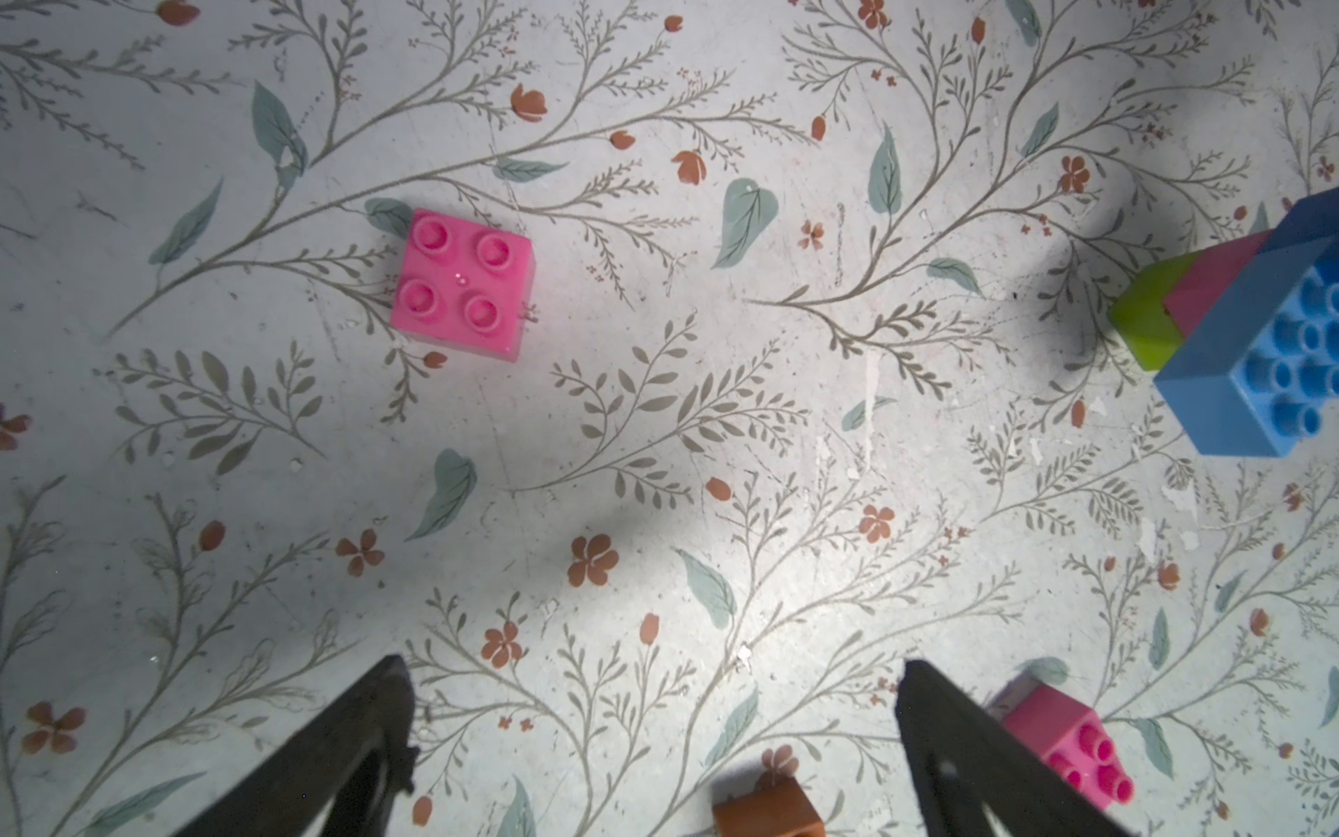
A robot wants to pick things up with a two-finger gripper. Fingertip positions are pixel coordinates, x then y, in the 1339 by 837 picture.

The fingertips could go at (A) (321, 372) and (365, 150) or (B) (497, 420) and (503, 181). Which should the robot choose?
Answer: B

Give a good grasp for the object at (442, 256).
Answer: [[376, 271], [563, 318]]

